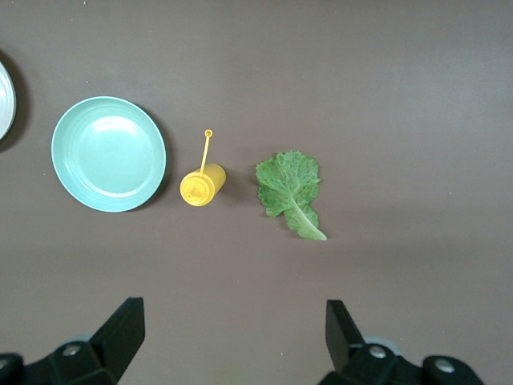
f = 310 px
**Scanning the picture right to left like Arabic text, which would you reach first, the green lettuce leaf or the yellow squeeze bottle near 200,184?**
the green lettuce leaf

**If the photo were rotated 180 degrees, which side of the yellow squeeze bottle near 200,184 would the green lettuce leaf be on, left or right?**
left

